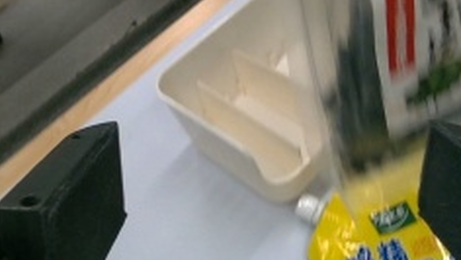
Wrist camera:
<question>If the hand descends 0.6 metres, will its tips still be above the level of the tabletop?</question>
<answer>nope</answer>
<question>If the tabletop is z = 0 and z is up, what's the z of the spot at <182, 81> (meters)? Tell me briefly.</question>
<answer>Relative to the tabletop, the height of the spot at <182, 81> is 0.071 metres.</answer>
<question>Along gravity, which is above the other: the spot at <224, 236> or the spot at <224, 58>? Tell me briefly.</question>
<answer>The one that's higher is the spot at <224, 58>.</answer>
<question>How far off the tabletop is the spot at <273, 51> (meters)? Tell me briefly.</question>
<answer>Measured up from the tabletop, the spot at <273, 51> is at 0.018 metres.</answer>
